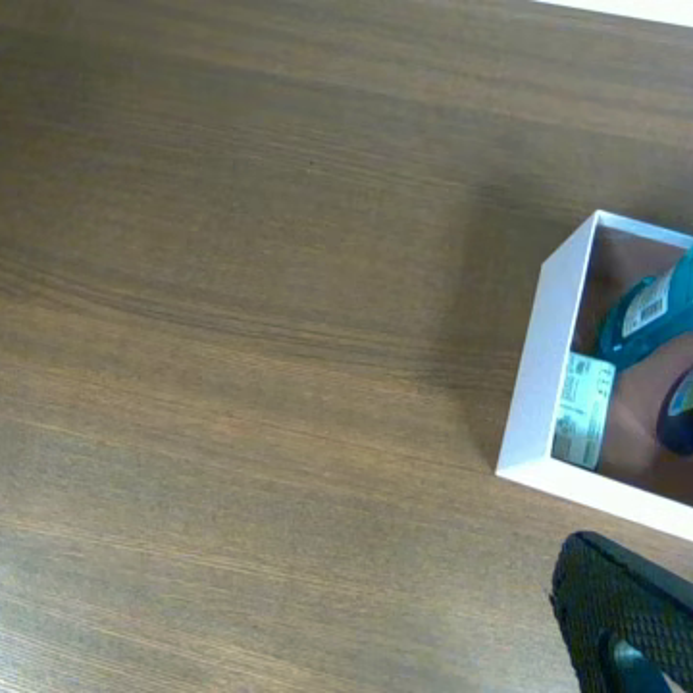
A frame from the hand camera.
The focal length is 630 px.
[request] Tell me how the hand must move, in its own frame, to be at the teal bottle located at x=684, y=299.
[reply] 27.2 cm to the right, then 7.7 cm down, then 30.8 cm forward
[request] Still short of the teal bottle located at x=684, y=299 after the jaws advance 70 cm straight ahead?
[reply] no
